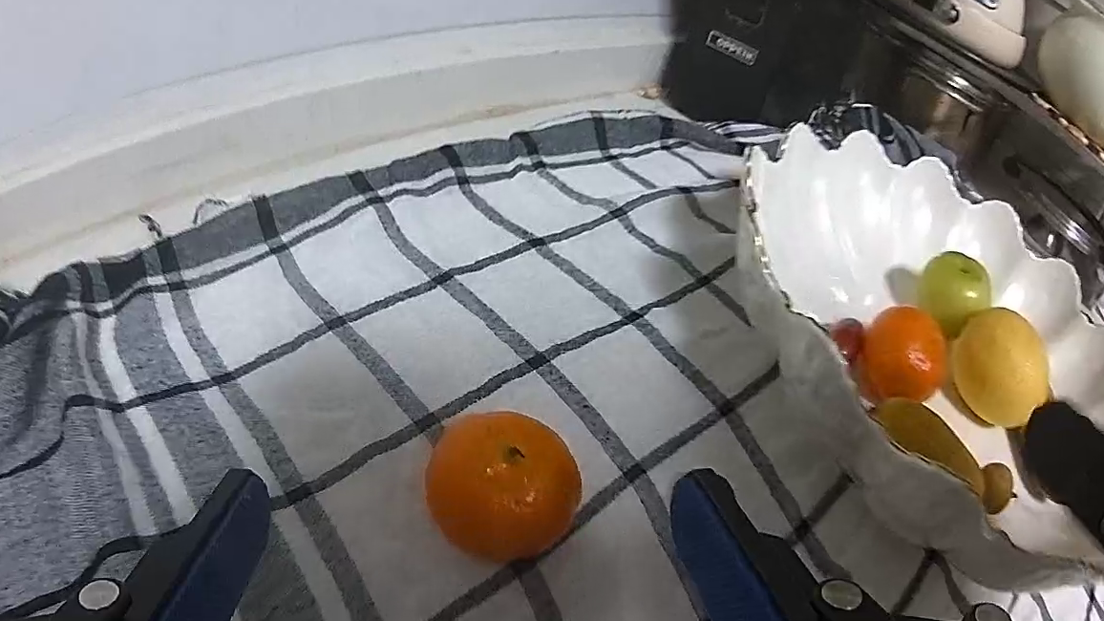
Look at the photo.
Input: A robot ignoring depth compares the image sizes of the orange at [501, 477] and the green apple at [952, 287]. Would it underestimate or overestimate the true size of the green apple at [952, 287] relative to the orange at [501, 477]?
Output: Underestimate
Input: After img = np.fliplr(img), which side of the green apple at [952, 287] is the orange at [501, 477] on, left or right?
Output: Right
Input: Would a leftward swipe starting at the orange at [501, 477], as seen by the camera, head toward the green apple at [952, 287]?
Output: No
